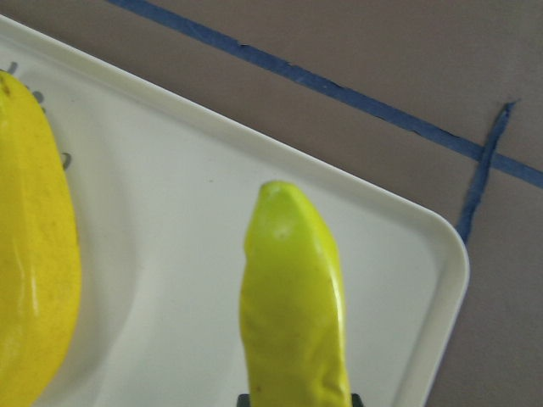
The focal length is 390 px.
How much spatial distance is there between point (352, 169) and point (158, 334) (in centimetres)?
14.7

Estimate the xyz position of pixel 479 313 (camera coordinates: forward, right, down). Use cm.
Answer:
(23.6, 12.5, 6.5)

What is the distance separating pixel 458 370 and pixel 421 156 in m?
0.129

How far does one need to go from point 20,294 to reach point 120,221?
0.061m

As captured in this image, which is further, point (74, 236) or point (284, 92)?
point (284, 92)

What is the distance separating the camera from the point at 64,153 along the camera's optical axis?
0.225 m

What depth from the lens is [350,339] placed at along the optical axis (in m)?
0.226

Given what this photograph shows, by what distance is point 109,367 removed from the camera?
216 mm

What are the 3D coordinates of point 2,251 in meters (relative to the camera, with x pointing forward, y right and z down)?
(0.185, -0.127, 0.021)

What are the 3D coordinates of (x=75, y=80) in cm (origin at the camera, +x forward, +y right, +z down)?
(22.8, -11.4, -7.3)

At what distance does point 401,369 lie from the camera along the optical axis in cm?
22.6

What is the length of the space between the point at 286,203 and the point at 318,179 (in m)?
0.090

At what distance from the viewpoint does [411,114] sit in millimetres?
243

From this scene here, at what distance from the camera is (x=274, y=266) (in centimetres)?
13.5

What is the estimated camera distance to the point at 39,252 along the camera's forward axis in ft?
0.613

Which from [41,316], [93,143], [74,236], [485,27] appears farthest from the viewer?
[485,27]

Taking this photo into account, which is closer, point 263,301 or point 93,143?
point 263,301

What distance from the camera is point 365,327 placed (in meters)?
0.227

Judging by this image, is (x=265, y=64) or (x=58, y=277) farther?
(x=265, y=64)

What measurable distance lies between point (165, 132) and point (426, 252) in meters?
0.168

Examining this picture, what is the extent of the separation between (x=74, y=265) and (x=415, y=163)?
0.659 ft

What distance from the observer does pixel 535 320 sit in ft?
0.782

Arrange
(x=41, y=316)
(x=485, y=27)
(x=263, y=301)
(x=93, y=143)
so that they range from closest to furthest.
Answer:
(x=263, y=301), (x=41, y=316), (x=93, y=143), (x=485, y=27)
